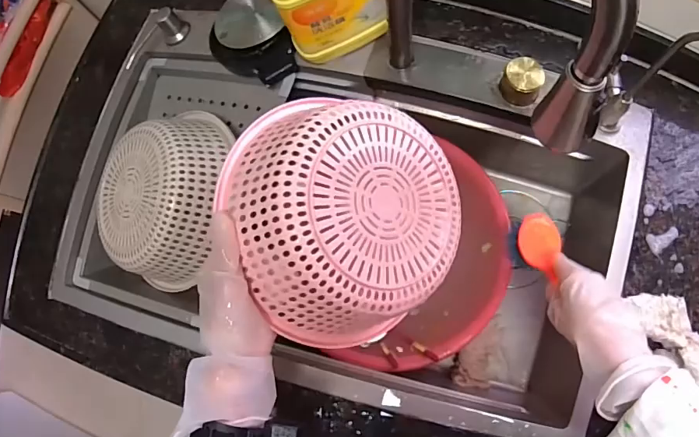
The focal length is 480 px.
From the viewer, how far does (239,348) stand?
0.379m

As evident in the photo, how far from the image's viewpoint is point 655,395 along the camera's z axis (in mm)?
301

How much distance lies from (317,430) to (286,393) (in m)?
0.056

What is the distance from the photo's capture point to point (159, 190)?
20.60 inches

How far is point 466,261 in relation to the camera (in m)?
0.606

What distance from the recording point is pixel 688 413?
0.282 meters

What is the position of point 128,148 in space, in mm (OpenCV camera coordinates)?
(-290, -101, 573)

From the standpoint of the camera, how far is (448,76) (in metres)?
0.561

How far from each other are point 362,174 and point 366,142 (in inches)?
1.12

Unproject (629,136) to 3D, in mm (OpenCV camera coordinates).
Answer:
(339, -117, 518)

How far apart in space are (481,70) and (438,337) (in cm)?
34.8

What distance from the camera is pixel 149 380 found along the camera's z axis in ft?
1.821

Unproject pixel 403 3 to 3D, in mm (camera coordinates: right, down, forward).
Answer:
(43, -219, 447)

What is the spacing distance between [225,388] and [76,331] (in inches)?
13.94

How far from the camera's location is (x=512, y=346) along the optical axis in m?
0.674

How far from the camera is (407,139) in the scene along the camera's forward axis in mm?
415
